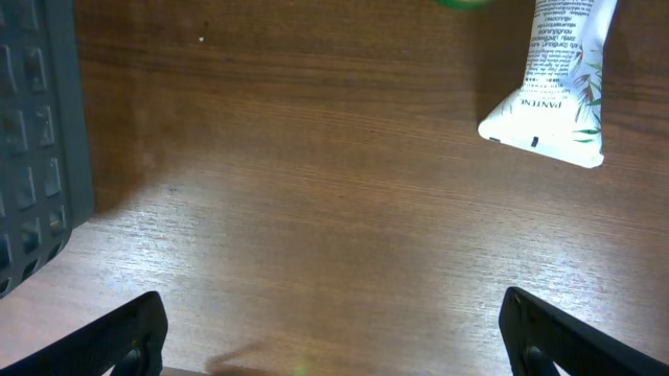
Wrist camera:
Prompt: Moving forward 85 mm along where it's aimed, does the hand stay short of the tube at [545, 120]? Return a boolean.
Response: True

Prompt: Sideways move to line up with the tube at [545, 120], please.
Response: Right 5.0 in.

